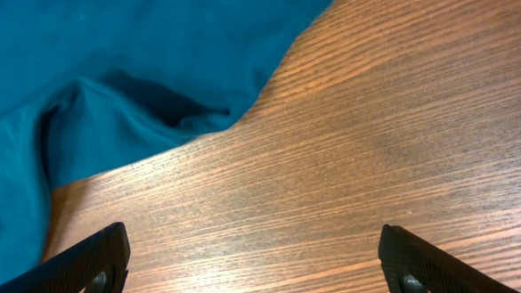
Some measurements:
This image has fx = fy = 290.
The teal cloth located at (129, 57) lies ahead of the gripper tips, along the gripper axis, by 14 centimetres.
Relative to the end effector, the teal cloth located at (129, 57) falls on the left.
